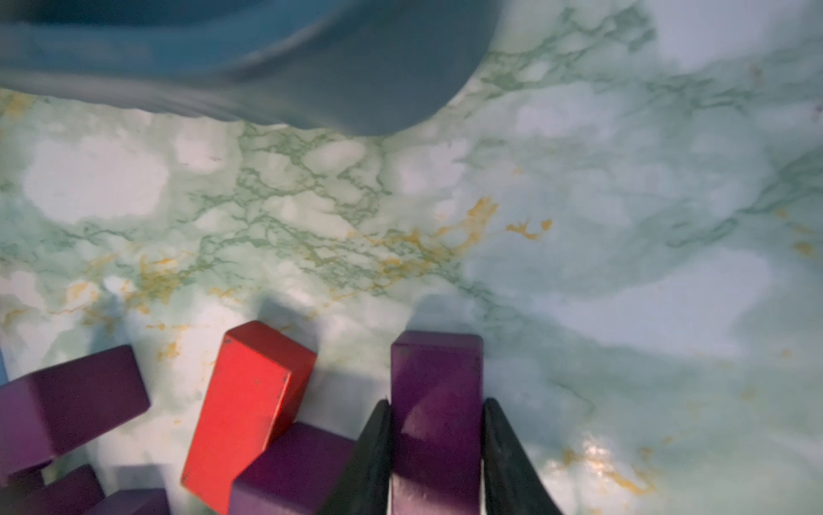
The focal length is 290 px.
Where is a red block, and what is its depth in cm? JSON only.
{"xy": [248, 402], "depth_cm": 10.1}
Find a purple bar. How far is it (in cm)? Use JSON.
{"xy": [435, 371], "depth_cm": 8.6}
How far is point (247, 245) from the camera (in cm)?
11.7
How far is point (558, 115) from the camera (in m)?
0.093
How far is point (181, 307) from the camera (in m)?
0.124
